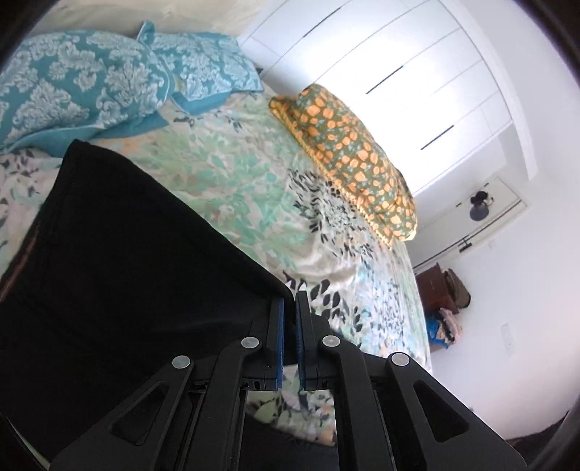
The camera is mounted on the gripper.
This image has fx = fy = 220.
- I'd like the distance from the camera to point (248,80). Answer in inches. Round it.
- 32 in
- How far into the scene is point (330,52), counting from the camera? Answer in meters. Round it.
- 1.51 m
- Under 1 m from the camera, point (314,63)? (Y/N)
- N
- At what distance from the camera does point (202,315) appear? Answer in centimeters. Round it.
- 14 cm
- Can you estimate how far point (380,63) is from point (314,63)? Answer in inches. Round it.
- 25 in
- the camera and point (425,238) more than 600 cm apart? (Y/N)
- N
